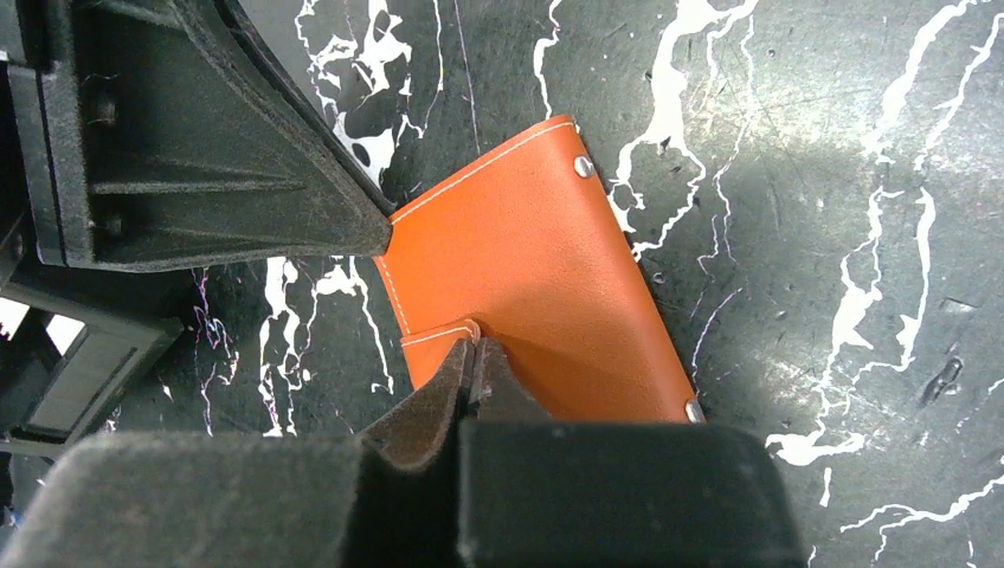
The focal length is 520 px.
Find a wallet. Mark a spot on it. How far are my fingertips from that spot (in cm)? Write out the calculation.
Where the fingertips would meet: at (475, 350), depth ≈ 14.9 cm
Wallet: at (507, 265), depth ≈ 15.0 cm
Ahead = object depth − fingertip depth = 15.0 − 14.9 = 0.1 cm
Right of the fingertips ≈ 0.9 cm
Down from the fingertips ≈ -2.4 cm
Straight-line distance = √(ahead² + right² + down²) = √(0.1² + 0.9² + (-2.4)²) = 2.6 cm
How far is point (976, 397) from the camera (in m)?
0.122
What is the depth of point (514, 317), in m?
0.151
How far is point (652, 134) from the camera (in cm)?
14.2
